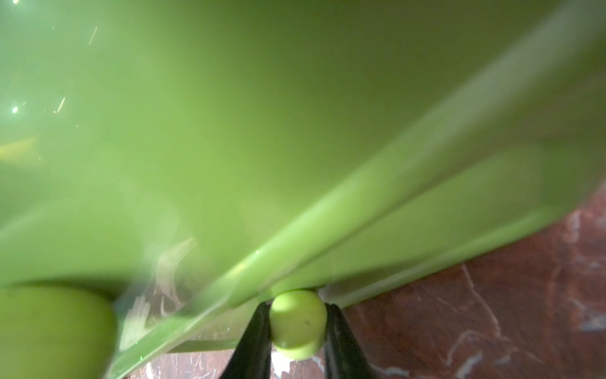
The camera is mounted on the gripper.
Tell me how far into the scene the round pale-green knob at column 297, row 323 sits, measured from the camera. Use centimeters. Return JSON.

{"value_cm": 7.7}

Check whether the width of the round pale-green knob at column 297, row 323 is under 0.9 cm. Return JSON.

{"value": false}

